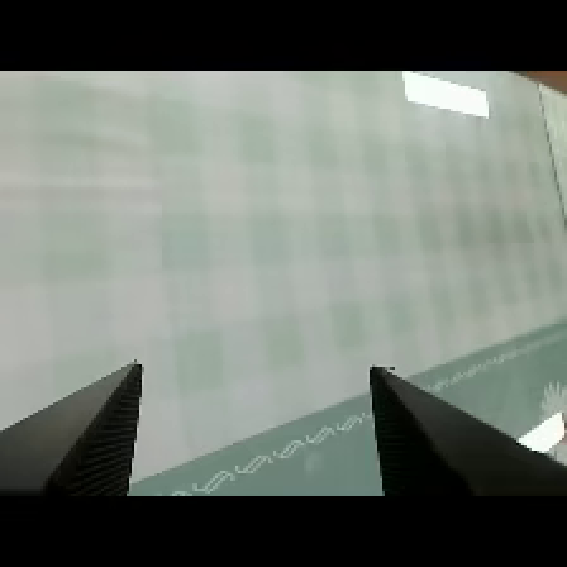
How far off is the spot at (259,411) from the spot at (413,396), in cm?
Approximately 32.3 cm.

camera distance: the spot at (244,294) less than the spot at (413,396)?
No

I'd like to know which is nearer the camera: the spot at (423,340) or the spot at (186,145).
Going with the spot at (186,145).

Please estimate how far the spot at (423,340) lies from the spot at (34,259). (in cm)
About 37.9 cm, straight-line.

Which is farther away in this picture, the spot at (34,259) or the spot at (259,411)?
The spot at (259,411) lies farther out.

Checking: how far is the spot at (520,302) from my camera right now, in cm?
It's about 74.0 cm away.

